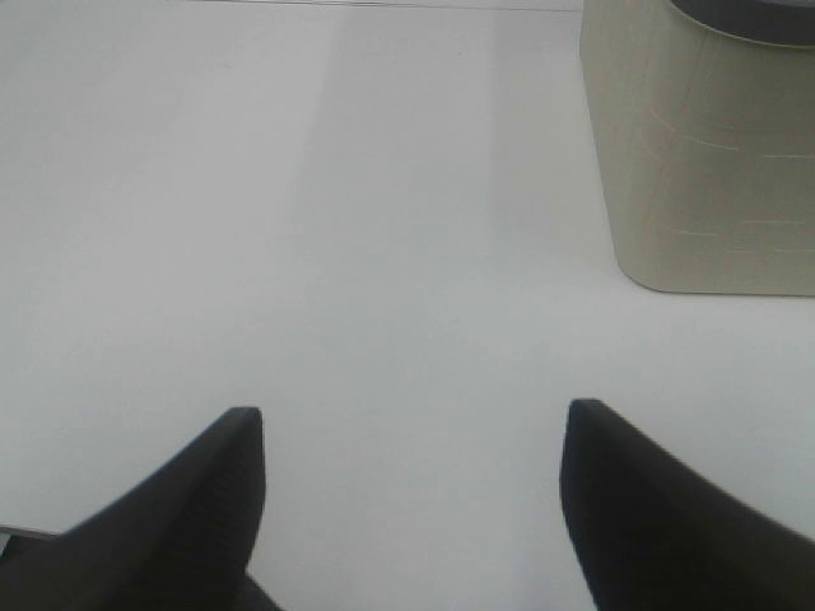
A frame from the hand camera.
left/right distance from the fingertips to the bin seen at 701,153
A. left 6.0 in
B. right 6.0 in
B
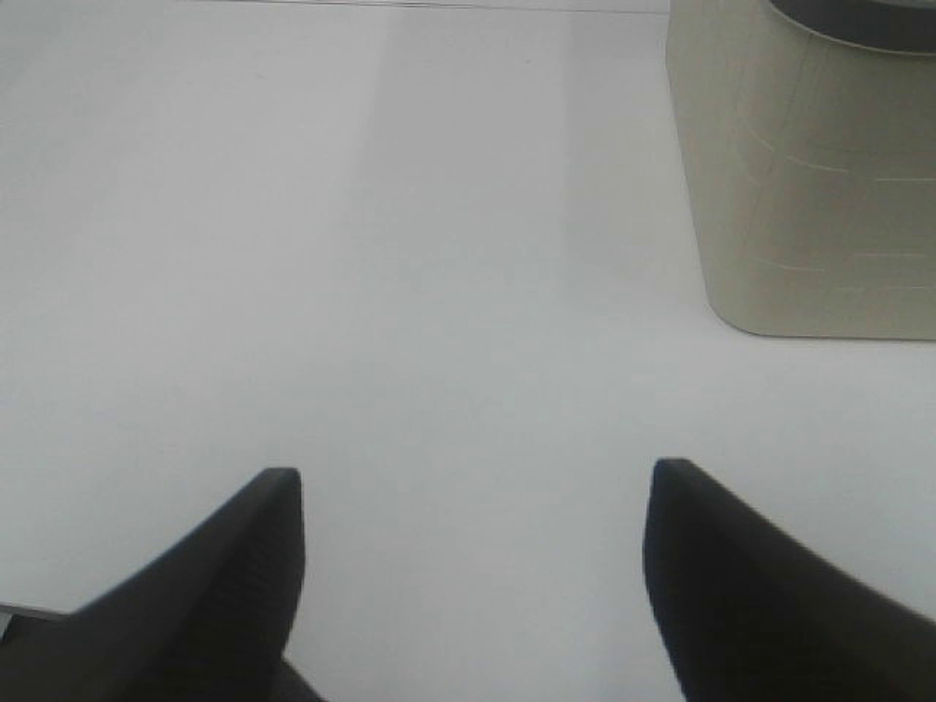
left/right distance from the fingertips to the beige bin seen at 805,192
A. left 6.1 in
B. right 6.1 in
B
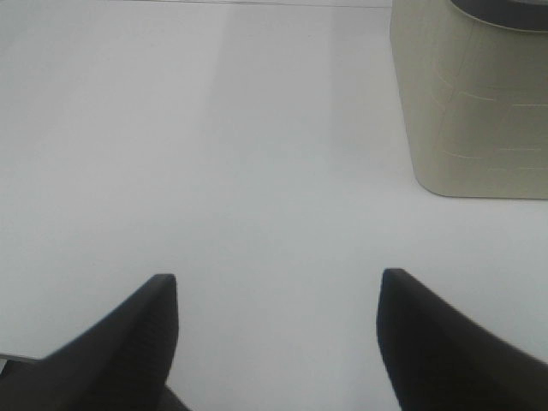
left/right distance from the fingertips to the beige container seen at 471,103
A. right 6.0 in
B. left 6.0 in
A
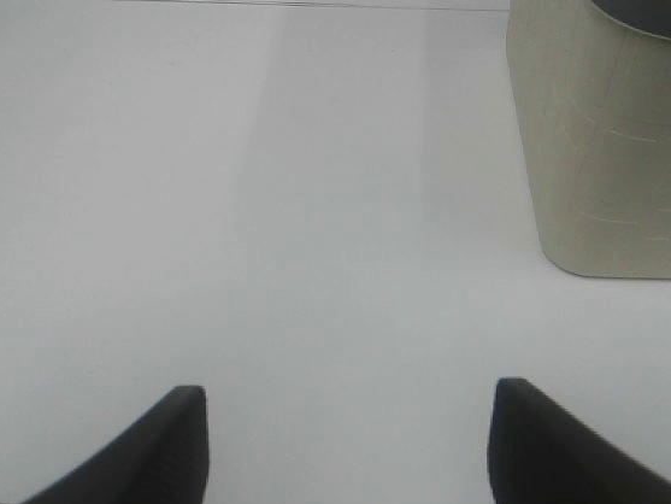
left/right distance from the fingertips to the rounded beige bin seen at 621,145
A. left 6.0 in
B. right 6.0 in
B
